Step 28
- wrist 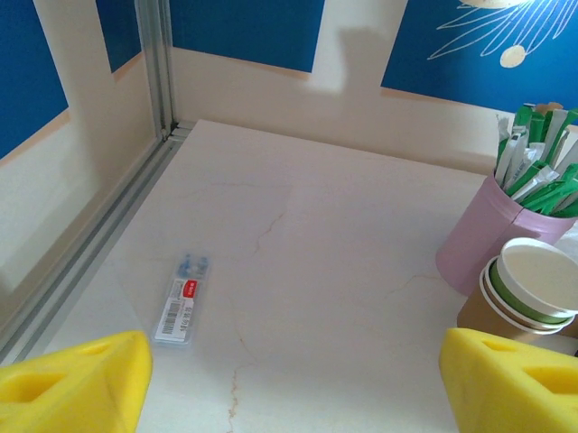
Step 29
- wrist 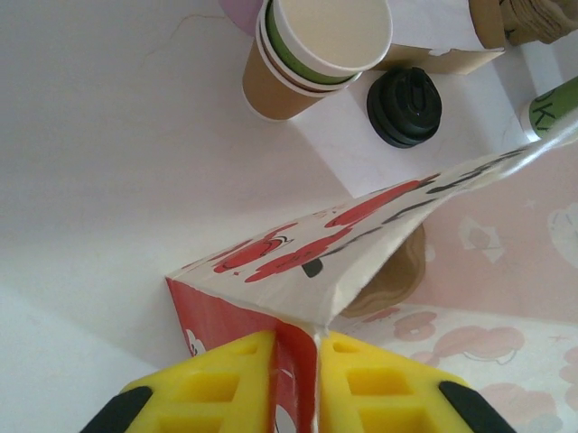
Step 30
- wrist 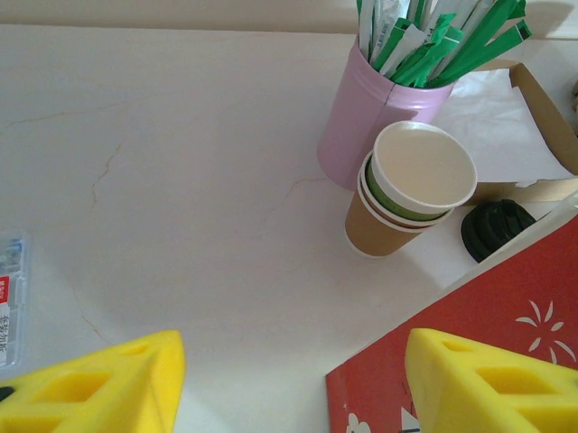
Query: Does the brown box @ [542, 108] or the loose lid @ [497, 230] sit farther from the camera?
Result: the brown box
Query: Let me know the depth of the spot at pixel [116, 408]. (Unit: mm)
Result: approximately 61 mm
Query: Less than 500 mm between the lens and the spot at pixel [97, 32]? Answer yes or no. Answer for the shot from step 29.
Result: yes
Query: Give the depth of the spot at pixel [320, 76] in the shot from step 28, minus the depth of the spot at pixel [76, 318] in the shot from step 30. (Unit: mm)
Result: 315 mm
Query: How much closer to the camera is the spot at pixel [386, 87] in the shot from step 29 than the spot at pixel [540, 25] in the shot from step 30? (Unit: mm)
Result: 275 mm
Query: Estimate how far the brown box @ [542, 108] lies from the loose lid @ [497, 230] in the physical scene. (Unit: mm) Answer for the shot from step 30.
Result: approximately 234 mm
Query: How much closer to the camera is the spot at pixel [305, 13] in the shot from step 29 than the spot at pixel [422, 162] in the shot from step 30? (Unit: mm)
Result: 67 mm
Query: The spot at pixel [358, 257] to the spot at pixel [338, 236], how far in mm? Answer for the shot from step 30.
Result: approximately 31 mm
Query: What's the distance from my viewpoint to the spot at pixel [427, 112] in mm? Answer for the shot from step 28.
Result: approximately 643 mm
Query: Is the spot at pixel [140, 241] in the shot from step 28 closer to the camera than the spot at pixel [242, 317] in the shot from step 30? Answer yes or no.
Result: no
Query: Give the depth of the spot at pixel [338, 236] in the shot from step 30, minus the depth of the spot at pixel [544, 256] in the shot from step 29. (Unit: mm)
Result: 179 mm
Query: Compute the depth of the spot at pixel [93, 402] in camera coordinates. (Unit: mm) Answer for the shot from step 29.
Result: approximately 266 mm
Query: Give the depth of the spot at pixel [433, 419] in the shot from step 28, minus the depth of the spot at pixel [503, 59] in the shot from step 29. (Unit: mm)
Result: -146 mm
